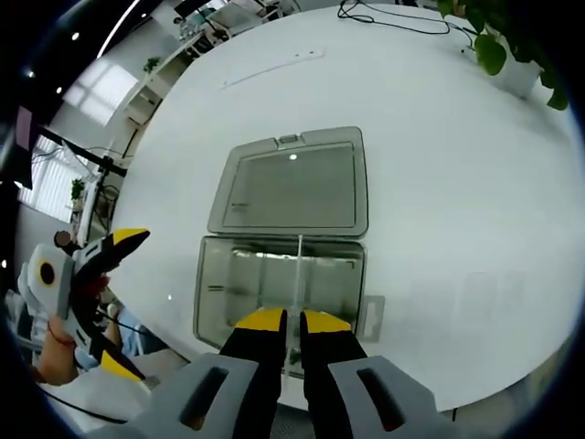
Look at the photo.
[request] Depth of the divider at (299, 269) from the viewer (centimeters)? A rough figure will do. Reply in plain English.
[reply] I'd estimate 19 centimetres.
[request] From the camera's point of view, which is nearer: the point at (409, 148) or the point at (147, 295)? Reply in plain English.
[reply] It's the point at (409, 148).
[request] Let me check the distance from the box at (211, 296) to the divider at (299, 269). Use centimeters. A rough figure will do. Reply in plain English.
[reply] Just about 11 centimetres.
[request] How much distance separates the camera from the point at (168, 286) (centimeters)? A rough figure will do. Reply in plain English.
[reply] Depth: 26 centimetres.
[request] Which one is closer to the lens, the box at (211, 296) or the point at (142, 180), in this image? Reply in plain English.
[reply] The box at (211, 296) is nearer.
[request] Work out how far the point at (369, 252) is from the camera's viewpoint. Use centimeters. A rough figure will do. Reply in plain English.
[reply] Roughly 17 centimetres from the viewpoint.
